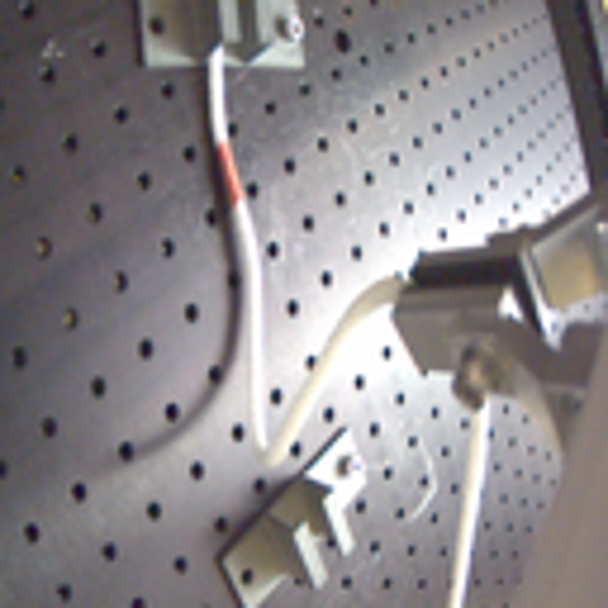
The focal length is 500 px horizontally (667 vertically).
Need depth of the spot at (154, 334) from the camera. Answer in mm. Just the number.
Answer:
213
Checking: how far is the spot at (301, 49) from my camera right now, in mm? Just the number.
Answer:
257
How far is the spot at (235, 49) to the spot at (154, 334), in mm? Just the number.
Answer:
110
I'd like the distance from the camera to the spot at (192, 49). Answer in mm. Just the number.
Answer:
219
